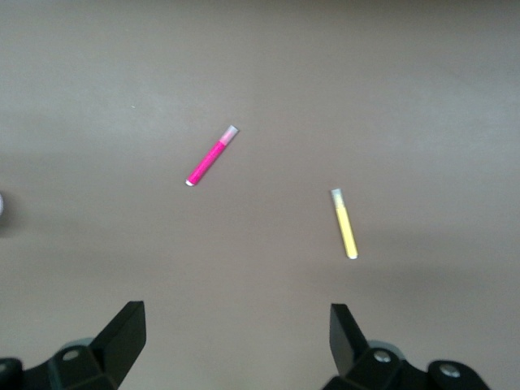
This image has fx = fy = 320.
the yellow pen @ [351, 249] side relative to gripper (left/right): right
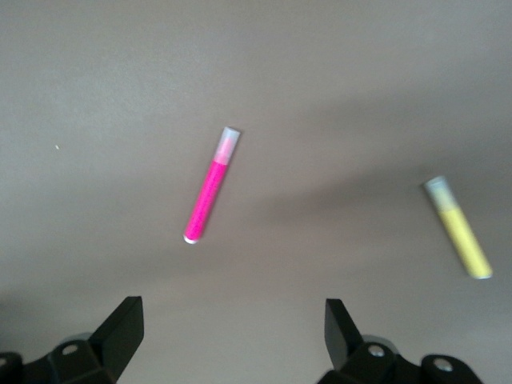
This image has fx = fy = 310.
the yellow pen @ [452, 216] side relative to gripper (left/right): right
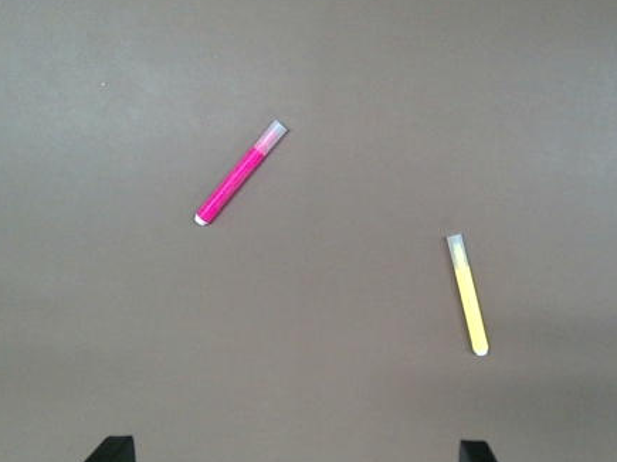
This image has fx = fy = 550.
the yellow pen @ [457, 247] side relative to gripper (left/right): right
